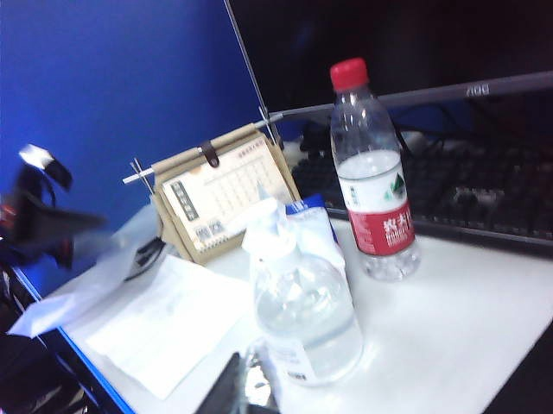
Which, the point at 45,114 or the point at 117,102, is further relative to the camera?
the point at 117,102

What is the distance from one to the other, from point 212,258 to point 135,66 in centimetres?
37.9

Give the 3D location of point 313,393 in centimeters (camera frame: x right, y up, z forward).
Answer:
(2.7, -16.2, 34.0)

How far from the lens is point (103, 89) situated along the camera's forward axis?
0.673 meters

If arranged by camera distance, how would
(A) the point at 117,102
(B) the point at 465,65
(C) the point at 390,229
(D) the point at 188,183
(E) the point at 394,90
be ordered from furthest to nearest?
(A) the point at 117,102
(D) the point at 188,183
(E) the point at 394,90
(B) the point at 465,65
(C) the point at 390,229

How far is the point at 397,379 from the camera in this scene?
326 millimetres

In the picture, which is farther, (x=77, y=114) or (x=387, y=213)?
(x=77, y=114)

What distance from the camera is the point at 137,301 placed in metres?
0.557

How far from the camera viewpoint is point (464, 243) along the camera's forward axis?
17.48 inches

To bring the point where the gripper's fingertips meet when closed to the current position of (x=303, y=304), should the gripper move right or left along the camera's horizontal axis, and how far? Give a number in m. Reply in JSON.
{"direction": "right", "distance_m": 0.027}

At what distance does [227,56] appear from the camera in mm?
817

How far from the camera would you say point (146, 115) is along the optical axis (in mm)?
727

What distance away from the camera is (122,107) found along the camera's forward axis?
27.45 inches

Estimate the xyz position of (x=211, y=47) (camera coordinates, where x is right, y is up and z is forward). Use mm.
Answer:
(-141, 317, 791)

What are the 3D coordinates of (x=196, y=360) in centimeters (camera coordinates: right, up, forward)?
(-9.0, -16.5, 41.9)

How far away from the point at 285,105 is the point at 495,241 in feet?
1.144

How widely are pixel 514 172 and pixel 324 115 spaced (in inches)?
10.03

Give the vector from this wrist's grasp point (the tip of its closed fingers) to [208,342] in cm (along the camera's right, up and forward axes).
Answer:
(-7.2, -11.5, 34.1)

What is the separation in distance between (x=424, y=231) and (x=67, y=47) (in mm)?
606

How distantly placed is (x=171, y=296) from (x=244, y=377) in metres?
0.206

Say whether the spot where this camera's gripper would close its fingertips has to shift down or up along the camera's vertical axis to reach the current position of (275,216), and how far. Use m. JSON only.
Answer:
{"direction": "up", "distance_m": 0.029}

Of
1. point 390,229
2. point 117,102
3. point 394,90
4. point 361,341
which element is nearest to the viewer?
point 361,341

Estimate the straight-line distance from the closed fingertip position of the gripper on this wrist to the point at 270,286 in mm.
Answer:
234

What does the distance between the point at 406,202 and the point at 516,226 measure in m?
0.108

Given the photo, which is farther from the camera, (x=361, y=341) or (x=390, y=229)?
(x=390, y=229)

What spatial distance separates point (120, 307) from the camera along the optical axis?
1.833ft

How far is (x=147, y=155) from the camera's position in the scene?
74.0cm
